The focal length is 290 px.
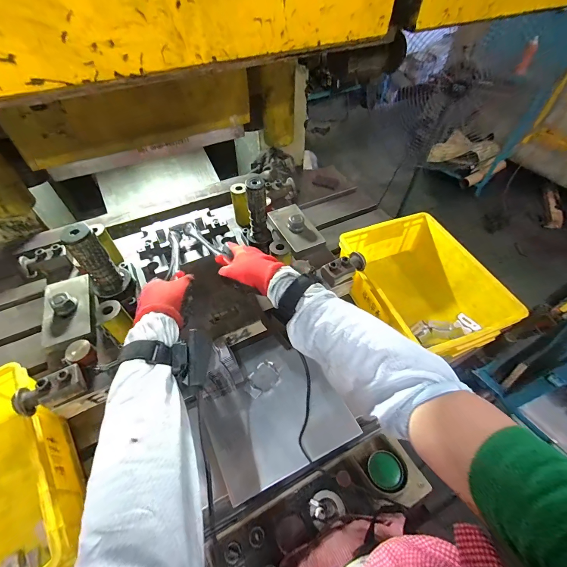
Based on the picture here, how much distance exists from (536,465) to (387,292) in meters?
0.593

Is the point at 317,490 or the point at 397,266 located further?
the point at 397,266

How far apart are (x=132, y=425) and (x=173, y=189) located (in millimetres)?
1143

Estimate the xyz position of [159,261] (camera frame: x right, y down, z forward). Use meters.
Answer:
(-0.228, -0.041, 0.539)

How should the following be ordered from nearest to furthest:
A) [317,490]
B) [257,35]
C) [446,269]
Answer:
[257,35]
[317,490]
[446,269]

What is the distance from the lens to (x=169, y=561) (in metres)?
0.207

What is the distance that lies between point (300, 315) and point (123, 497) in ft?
0.803

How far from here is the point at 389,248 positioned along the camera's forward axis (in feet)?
2.694

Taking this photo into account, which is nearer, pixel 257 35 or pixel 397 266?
pixel 257 35

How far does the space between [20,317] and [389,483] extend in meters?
0.941

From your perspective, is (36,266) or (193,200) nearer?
(36,266)

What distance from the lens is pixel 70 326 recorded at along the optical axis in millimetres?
544

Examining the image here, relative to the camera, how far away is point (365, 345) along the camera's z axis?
325 millimetres

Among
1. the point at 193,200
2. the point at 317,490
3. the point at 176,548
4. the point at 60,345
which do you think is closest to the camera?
the point at 176,548

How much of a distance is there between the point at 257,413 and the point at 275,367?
0.098 meters

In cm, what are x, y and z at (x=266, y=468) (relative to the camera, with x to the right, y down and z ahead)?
(-3.0, 33.9, 53.9)

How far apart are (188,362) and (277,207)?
0.545m

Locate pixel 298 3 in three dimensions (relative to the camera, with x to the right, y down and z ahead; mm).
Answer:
(8, -143, 150)

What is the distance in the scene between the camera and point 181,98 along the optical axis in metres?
0.314

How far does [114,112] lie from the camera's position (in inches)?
11.69

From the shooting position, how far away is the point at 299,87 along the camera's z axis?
2.976ft

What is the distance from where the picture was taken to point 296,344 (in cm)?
39.5

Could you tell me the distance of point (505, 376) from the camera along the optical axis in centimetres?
100.2
